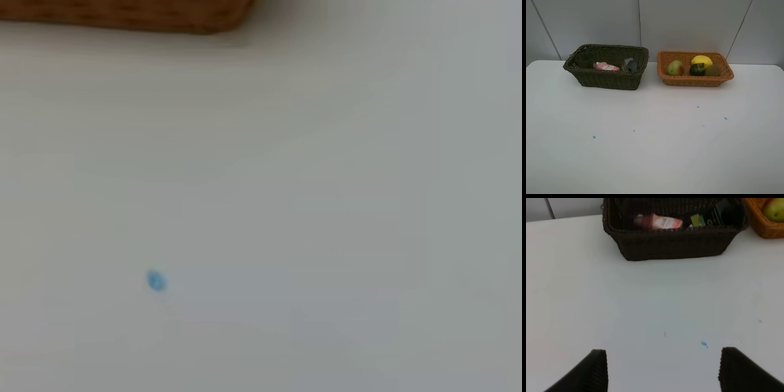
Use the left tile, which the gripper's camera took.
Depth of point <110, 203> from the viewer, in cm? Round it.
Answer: Its depth is about 51 centimeters.
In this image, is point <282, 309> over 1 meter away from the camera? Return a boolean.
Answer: false
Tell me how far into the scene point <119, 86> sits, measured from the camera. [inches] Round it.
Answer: Looks like 22 inches.
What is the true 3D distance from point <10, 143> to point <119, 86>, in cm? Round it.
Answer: It's about 7 centimeters.
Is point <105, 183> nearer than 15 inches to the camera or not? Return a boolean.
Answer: false
